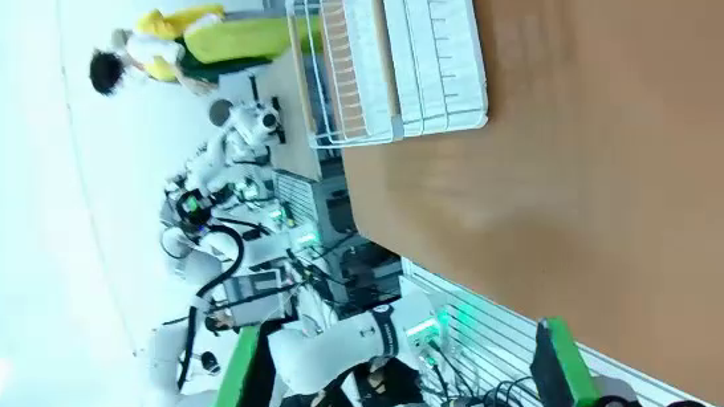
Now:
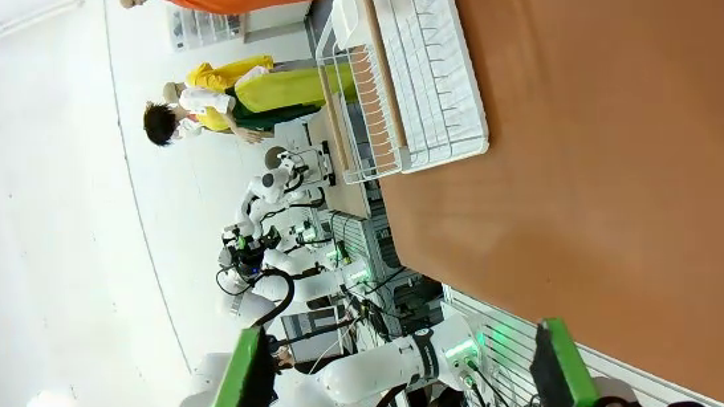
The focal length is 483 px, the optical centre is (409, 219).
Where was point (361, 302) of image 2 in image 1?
[306, 267]
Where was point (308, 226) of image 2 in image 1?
[249, 183]
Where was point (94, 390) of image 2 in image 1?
[30, 348]
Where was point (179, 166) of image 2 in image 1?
[121, 115]
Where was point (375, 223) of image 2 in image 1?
[326, 186]
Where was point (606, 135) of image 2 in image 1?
[641, 126]
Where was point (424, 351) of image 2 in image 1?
[384, 330]
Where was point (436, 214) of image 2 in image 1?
[409, 185]
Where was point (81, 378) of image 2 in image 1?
[17, 336]
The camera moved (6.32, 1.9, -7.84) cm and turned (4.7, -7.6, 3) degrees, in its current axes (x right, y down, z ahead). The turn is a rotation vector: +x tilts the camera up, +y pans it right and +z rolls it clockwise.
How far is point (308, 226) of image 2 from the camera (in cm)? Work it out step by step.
In image 1: (249, 183)
Lens distortion: small
Corrected for the turn = (249, 183) rotated by (-4.7, 7.6, -3) degrees = (317, 230)
Disparity in x = 317 - 308 = 9 px, too small to triangulate
Estimated depth ≈ 442.4 cm
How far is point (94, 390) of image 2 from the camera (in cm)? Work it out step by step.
In image 1: (30, 348)
Lens distortion: too large to triangulate
Estimated depth ≈ 428.3 cm
